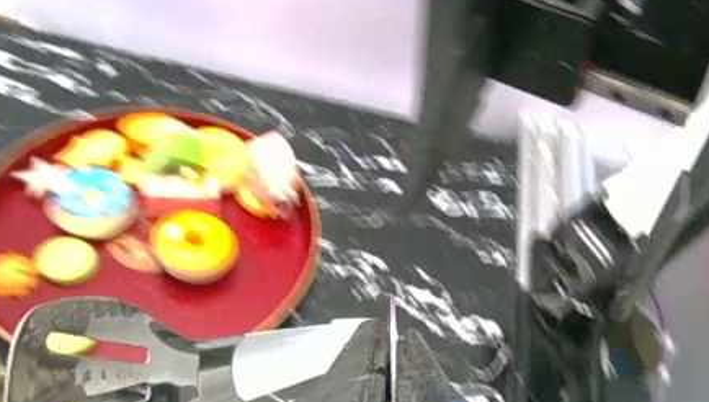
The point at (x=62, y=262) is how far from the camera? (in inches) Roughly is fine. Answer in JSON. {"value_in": 24}
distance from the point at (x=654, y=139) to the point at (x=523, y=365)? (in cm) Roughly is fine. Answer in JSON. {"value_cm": 38}
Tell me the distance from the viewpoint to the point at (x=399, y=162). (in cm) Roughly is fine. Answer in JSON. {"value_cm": 78}
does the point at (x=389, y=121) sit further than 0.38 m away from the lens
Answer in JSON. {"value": true}
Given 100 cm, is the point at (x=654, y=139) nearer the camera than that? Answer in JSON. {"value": true}
